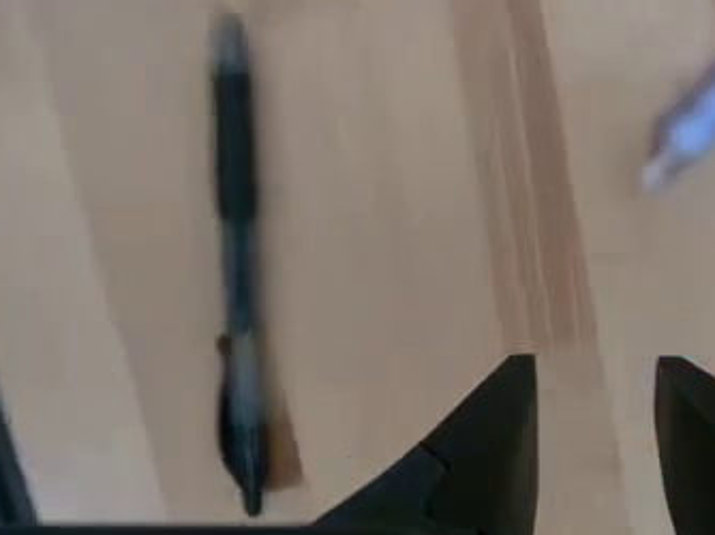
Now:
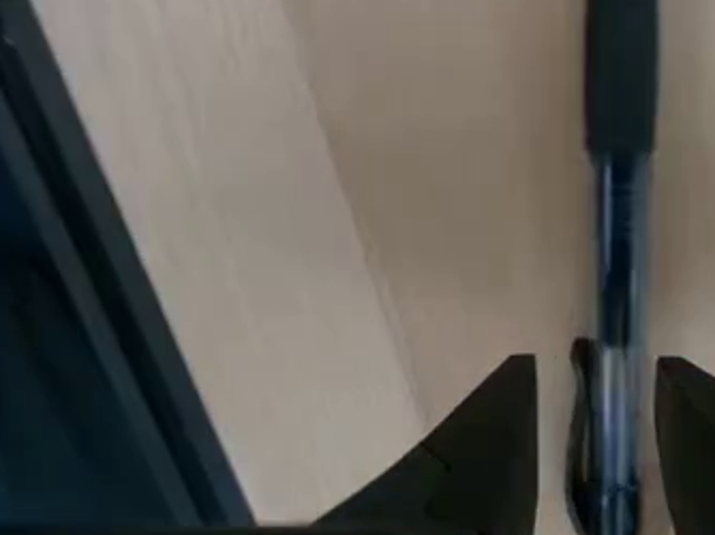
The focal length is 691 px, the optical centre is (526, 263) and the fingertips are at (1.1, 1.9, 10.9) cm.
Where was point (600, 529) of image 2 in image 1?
[238, 468]
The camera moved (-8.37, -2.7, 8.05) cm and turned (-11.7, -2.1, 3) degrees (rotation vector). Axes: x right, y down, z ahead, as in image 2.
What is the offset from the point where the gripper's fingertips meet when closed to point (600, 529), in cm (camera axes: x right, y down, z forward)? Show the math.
Same point in image 1: (238, 468)
Lens distortion: small
With the camera's turn undone = (238, 468) rotated by (11.7, 2.1, -3) degrees = (285, 333)
Parallax in x = 285 − 600 = -315 px
Pixels from centre = 285 − 526 = -241 px
Depth = (focal length × move right − pixels from centre × move ahead) / parallax = (691 × (-8.37) − (-241) × 8.05) / (-315) = (-5783.67 − (-1940.05)) / (-315) = -3843.62 / (-315) = 12.2 cm
Right of the camera = (x − centre x) × depth / focal length = (600 − 526) × 12.2 / 691 = 1.3 cm
Down from the camera = (y − centre y) × depth / focal length = (529 − 263) × 12.2 / 691 = 4.7 cm
Offset = (right, down, depth) − fingertips = (1.3, 4.7, 12.2) − (1.1, 1.9, 10.9) = (0.2, 2.8, 1.3) cm
Between the fingers? no
